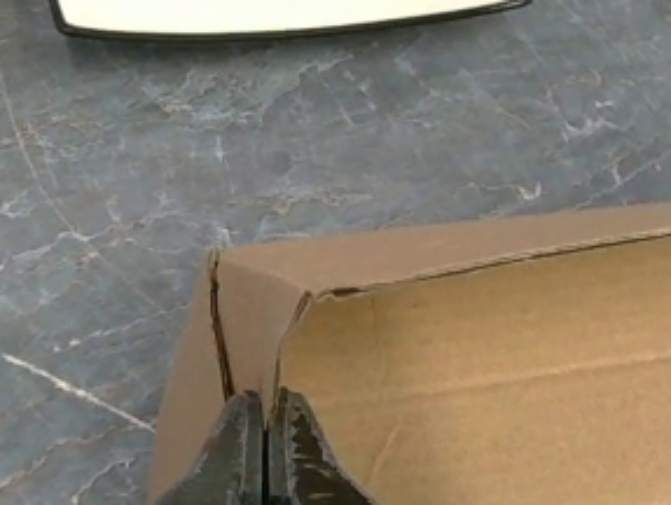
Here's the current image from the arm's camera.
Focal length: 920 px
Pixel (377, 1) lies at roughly forty-one centimetres from the camera.
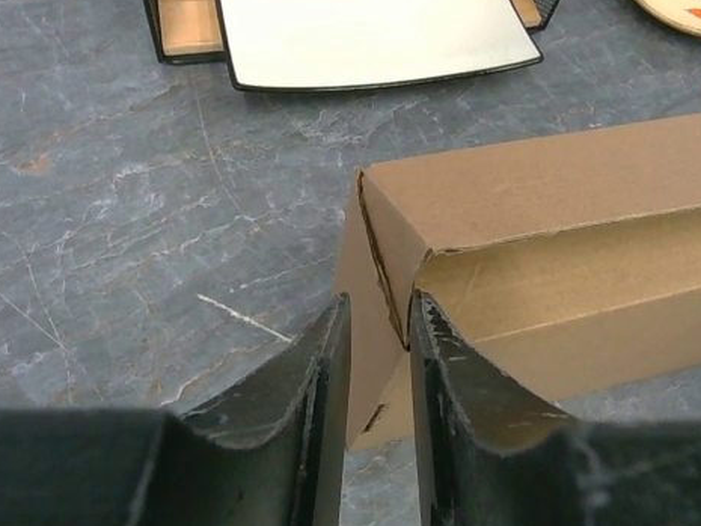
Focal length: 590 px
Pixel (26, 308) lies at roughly thirty-four centimetres from the camera.
